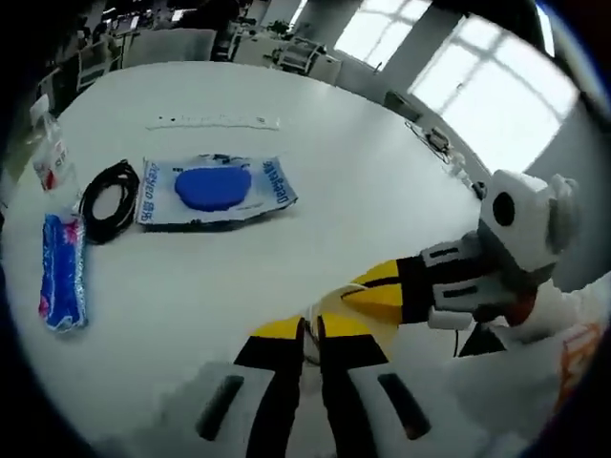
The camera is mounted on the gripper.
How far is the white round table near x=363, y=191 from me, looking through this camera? The camera is 391mm from the white round table near x=363, y=191.
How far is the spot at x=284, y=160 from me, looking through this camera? The camera is 345mm from the spot at x=284, y=160.
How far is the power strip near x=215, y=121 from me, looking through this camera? The camera is 337mm from the power strip near x=215, y=121.
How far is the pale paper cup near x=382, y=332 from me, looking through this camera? The camera is 127mm from the pale paper cup near x=382, y=332.
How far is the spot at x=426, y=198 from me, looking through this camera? The camera is 517mm from the spot at x=426, y=198.
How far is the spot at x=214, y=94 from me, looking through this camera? The camera is 399mm from the spot at x=214, y=94.
